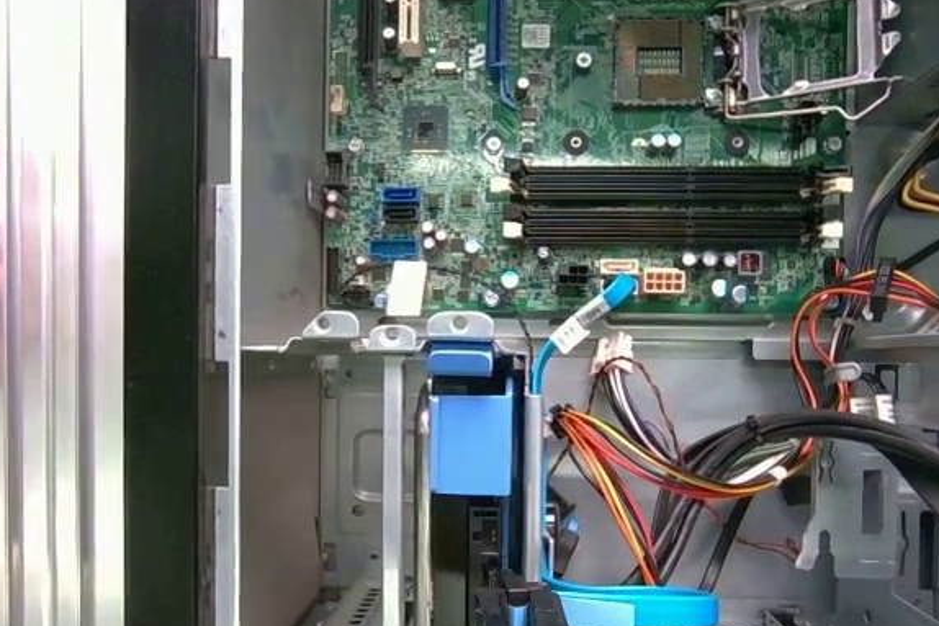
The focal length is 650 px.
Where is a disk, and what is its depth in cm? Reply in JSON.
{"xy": [473, 432], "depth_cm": 17.1}
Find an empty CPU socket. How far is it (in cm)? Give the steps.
Pixel: (669, 40)
Edges: (614, 62), (702, 62)
Span in the image = 702 − 614 = 88 px
Physical span ≈ 4.1 cm
Depth = focal length × physical span ÷ span in the image = 650 × 4.1 ÷ 88 = 30.3 cm
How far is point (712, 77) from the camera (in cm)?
30.4
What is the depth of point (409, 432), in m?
0.181
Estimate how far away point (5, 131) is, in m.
0.342
